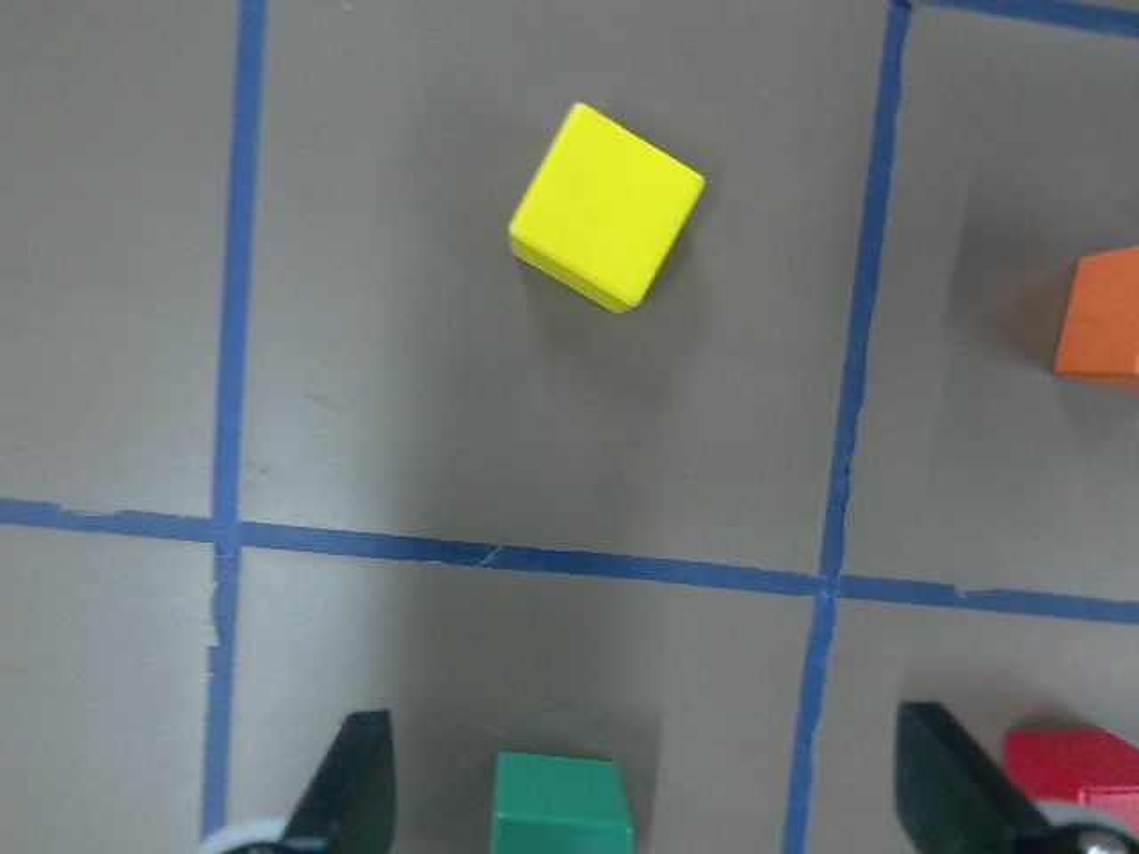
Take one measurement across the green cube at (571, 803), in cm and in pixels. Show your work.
Actual size ≈ 4.8 cm
Opposite edges: (495, 803), (625, 803)
Apparent size = 625 - 495 = 130 px
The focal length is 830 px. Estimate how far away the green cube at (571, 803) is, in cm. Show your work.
Depth = focal length * actual size / apparent size = 830 * 4.8 / 130 = 30.6 cm
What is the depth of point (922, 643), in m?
0.34
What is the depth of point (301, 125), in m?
0.31
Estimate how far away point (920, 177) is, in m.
0.33
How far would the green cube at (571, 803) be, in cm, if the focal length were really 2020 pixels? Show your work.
Depth = focal length * actual size / apparent size = 2020 * 4.8 / 130 = 74.6 cm
